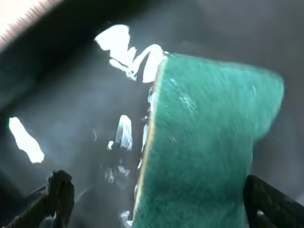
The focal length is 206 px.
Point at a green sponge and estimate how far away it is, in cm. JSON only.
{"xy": [208, 139], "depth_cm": 8.9}
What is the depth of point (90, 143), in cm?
12.2
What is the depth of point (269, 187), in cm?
8.0
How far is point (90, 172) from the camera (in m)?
0.124
